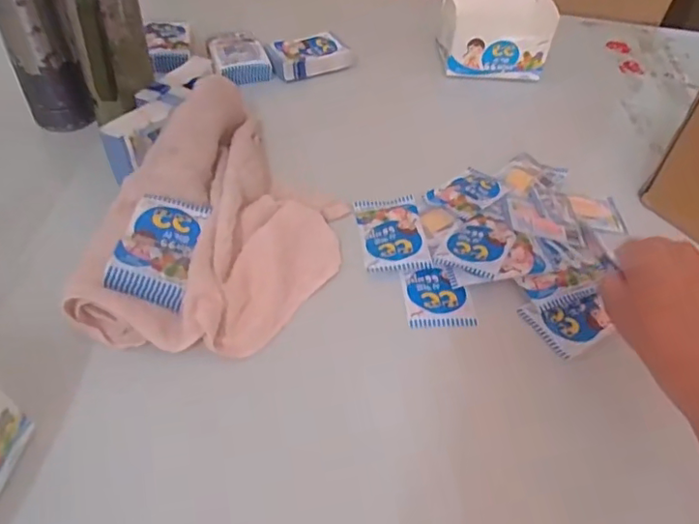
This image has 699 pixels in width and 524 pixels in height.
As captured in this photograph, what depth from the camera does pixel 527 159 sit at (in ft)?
2.19

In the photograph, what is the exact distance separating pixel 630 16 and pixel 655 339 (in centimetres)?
86.4

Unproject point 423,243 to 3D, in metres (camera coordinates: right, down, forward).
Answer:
(0.073, -0.019, 0.550)

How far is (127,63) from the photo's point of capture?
1.848 feet

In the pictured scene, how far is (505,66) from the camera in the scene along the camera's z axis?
764 mm

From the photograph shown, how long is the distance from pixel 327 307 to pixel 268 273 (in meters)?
0.06

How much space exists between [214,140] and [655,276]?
0.42 m

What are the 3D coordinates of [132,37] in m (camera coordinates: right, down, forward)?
(-0.212, -0.220, 0.558)

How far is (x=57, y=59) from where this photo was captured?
0.59 metres

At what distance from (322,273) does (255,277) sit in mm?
62

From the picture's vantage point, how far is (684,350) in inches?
13.11

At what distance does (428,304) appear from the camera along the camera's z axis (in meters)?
0.51

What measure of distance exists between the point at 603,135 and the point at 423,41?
11.47 inches

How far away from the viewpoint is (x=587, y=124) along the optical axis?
2.496ft

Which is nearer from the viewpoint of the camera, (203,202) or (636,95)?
(203,202)

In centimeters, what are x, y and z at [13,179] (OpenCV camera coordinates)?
(-34.2, -8.4, 58.5)

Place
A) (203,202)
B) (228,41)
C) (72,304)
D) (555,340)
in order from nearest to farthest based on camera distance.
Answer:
1. (72,304)
2. (555,340)
3. (203,202)
4. (228,41)

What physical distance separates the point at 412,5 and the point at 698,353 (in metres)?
0.77

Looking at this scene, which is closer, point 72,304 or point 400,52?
point 72,304

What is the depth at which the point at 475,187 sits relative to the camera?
2.002ft

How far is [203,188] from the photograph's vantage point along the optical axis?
1.836 feet

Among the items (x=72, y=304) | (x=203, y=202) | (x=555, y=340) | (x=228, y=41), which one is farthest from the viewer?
(x=228, y=41)

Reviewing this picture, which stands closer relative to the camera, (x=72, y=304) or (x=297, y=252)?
(x=72, y=304)
